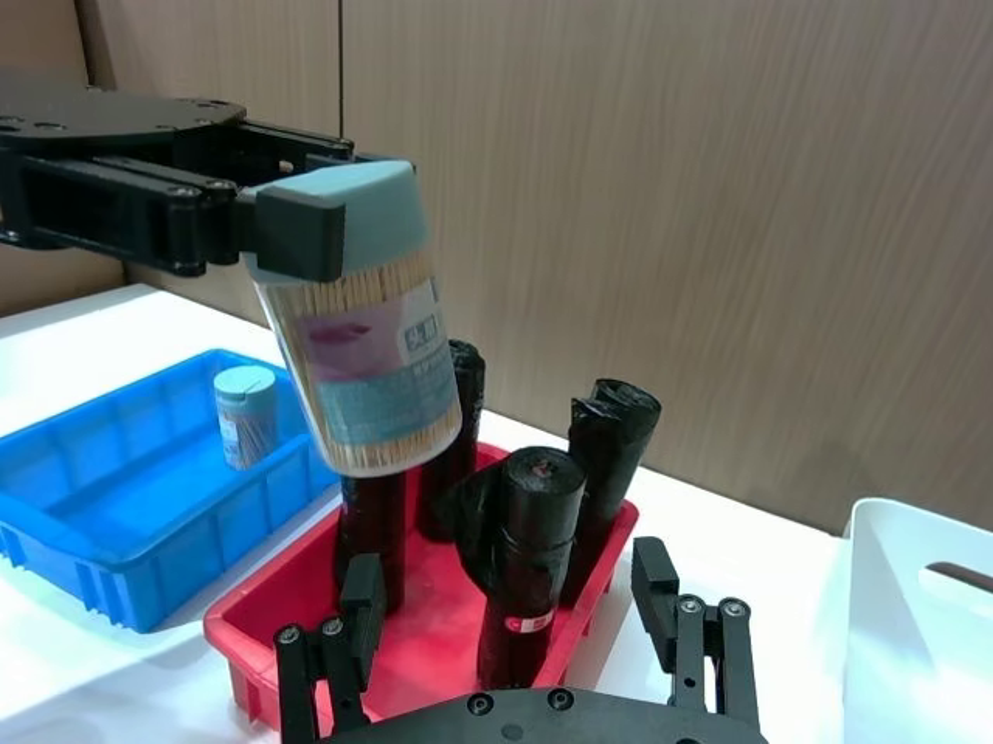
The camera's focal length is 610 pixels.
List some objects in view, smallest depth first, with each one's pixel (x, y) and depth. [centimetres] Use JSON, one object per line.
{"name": "black plastic bag roll", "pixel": [517, 516], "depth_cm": 30.3}
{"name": "black plastic bag roll", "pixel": [373, 509], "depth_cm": 36.5}
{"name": "black plastic bag roll", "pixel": [610, 430], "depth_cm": 38.4}
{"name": "red plastic basket", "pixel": [425, 654], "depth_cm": 39.6}
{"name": "white plastic basket", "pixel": [919, 667], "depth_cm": 41.8}
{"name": "black plastic bag roll", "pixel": [439, 475], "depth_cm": 46.1}
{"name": "blue plastic basket", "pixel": [126, 499], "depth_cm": 48.9}

